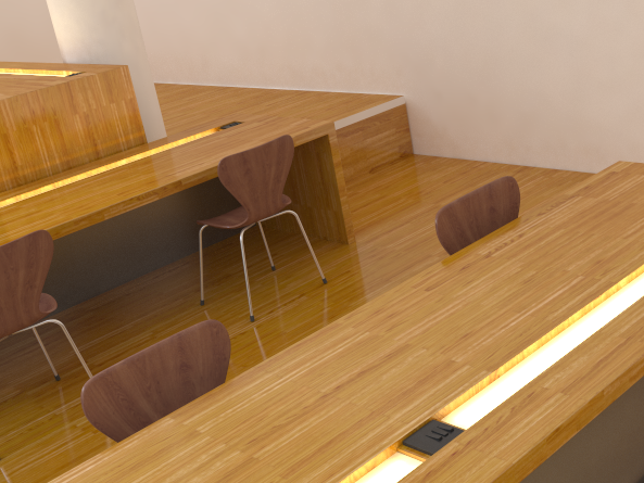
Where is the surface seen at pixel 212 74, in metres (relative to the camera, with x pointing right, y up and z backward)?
(-0.82, 1.25, -7.30)

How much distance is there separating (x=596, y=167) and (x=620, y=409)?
3227 millimetres

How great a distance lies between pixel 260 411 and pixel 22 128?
271cm

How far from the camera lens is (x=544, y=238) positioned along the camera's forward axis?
8.74 feet

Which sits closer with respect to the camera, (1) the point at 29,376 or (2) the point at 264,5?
(1) the point at 29,376

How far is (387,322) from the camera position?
2343 millimetres

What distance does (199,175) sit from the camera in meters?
4.05

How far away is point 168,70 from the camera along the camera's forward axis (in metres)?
7.72

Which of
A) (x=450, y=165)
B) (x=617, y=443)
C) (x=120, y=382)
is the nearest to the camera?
(x=617, y=443)

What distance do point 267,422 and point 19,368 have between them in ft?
7.56

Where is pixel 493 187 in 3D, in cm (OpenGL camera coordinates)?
(53, 17, -293)

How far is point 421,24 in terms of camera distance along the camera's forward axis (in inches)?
218

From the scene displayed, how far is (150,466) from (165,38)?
6.07 m

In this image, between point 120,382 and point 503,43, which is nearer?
point 120,382

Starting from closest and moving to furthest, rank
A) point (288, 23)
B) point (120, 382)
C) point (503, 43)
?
1. point (120, 382)
2. point (503, 43)
3. point (288, 23)

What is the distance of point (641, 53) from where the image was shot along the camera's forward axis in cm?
455

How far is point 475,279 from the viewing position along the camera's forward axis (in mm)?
2487

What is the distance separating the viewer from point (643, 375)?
6.47ft

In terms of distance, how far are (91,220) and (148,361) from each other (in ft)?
5.32

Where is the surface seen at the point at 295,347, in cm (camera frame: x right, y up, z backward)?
(-6, -25, -231)

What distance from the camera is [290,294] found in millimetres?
4215

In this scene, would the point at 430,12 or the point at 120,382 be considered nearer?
the point at 120,382

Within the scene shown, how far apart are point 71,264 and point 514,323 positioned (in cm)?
282
